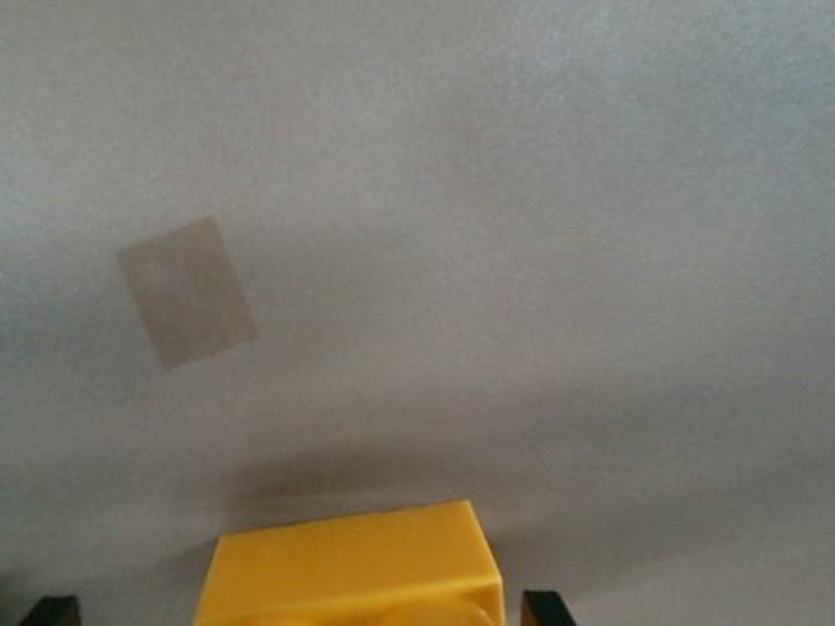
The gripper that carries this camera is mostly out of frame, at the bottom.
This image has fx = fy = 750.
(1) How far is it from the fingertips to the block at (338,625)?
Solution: around 15 millimeters
